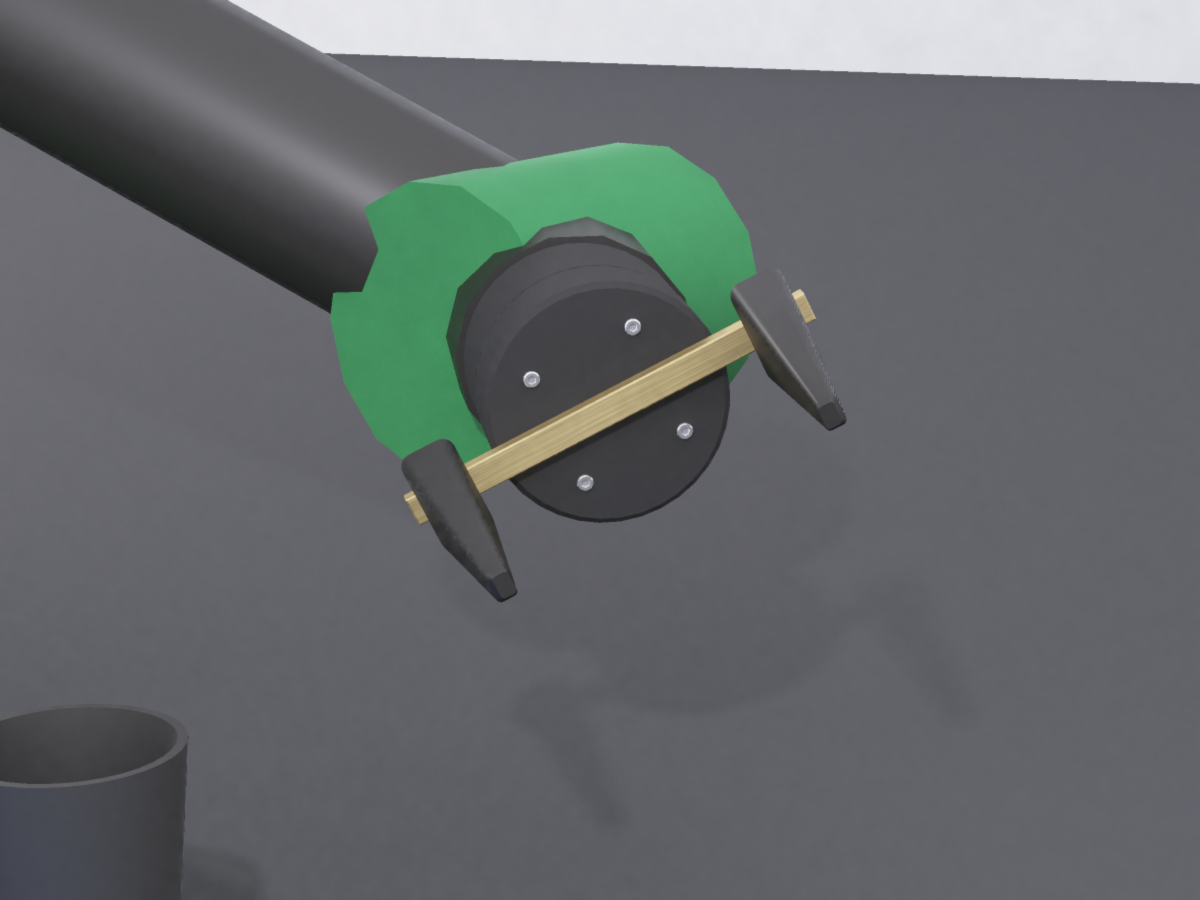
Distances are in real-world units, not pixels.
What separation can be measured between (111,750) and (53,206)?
5.548ft

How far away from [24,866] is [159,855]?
3.8cm

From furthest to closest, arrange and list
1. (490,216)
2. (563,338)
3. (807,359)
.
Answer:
(490,216)
(563,338)
(807,359)

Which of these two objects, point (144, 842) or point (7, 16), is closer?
point (144, 842)

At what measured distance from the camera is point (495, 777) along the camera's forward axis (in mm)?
1034

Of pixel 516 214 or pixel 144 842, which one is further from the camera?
pixel 516 214

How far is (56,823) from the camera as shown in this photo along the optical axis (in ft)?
2.418

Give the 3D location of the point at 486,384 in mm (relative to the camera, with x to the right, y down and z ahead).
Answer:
(-34, -20, 808)

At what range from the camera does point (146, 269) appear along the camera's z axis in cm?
210.8

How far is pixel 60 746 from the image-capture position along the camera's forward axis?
2.614 feet

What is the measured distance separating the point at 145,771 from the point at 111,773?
0.188ft

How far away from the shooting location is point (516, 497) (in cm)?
143.0

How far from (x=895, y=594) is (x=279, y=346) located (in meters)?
0.679

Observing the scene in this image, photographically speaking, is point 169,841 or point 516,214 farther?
point 516,214

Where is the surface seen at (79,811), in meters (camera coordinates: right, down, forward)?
(-0.142, 0.098, 0.737)

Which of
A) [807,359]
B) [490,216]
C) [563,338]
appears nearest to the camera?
[807,359]

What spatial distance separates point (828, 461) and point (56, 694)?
51.1 centimetres

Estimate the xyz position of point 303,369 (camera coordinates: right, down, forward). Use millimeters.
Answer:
(-191, -52, 1745)

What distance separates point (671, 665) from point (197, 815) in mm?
243

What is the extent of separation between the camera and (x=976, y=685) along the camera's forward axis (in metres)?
1.127

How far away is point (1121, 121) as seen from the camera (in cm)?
286.2

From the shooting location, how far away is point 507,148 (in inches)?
107.94

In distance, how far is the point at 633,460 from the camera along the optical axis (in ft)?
2.690
